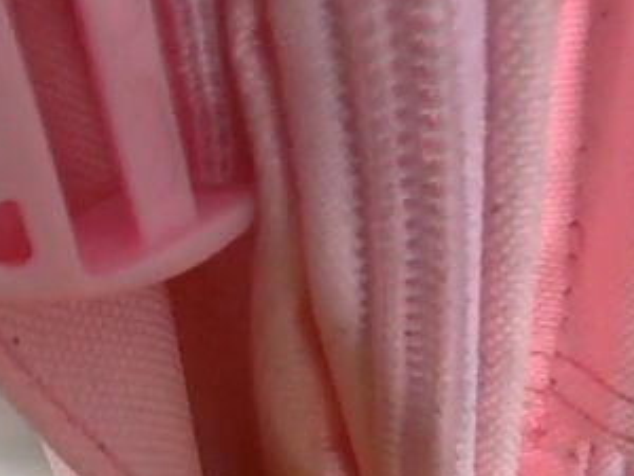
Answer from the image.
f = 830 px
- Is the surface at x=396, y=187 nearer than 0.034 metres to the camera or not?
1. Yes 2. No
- 2
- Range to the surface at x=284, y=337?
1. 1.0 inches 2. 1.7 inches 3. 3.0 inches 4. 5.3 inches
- 3
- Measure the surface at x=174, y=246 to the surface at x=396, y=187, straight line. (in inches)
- 0.7 inches
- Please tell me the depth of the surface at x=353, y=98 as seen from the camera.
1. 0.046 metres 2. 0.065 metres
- 2
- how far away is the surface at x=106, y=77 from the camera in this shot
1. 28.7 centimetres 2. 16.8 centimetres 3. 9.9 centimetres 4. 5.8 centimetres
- 4
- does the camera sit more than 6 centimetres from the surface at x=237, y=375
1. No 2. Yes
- 2
